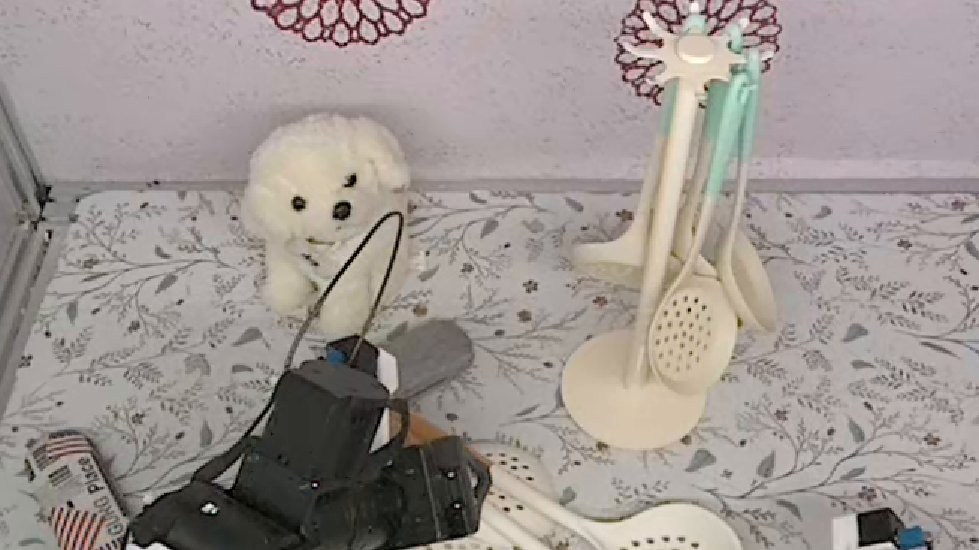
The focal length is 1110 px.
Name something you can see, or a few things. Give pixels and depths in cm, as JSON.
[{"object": "cream skimmer mint handle", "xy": [752, 281], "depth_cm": 101.5}]
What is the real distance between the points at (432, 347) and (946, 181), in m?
0.632
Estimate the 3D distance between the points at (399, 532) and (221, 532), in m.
0.173
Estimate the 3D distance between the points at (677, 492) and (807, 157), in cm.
47.4
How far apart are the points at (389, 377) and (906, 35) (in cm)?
69.4
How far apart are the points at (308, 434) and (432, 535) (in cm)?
14.4
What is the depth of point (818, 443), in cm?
103.4
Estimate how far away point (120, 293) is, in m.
1.151
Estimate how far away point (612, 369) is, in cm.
107.8
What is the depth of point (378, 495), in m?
0.718
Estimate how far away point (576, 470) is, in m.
1.017
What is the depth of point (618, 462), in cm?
101.9
